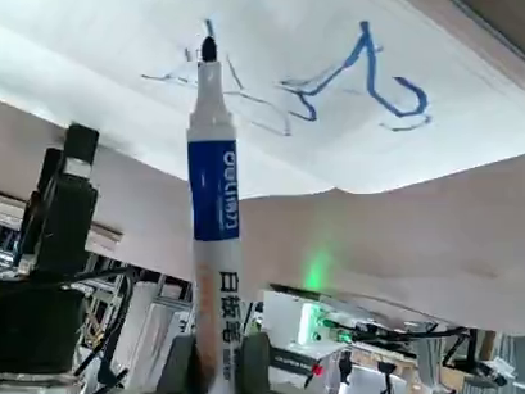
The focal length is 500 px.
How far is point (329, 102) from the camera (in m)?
0.205
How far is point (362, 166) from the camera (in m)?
0.254
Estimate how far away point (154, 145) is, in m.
0.332
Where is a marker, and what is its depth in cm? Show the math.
Pixel: (211, 135)
Edges: (195, 261), (241, 260)
Apparent size = √((241 - 195)² + (261 - 260)²) = 46 px
True size ≈ 1.3 cm
Distance from the camera = focal length · true size / apparent size = 500 · 1.3 / 46 = 14.1 cm
